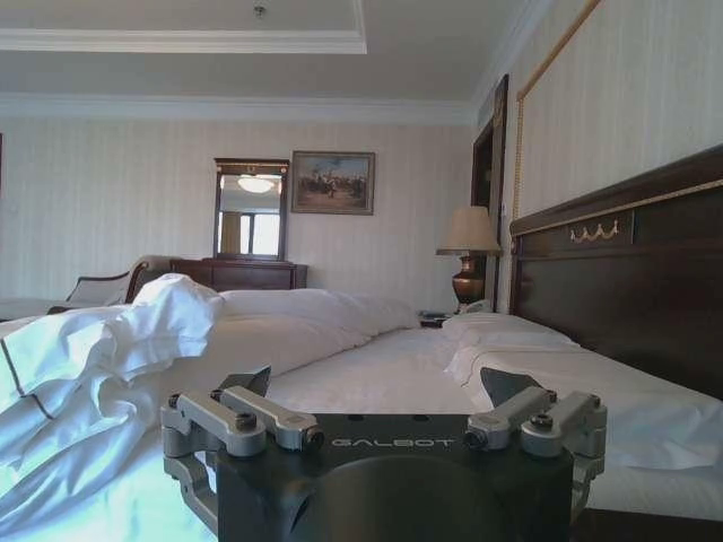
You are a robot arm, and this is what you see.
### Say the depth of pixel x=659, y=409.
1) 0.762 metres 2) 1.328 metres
1

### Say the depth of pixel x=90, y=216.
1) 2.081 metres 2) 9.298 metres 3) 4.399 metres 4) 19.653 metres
3

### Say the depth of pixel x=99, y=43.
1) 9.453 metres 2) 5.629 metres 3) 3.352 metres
3

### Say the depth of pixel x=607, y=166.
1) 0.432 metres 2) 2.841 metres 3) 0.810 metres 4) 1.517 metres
4

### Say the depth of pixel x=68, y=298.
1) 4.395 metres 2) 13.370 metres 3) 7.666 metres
1

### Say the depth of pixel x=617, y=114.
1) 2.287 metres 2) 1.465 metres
2

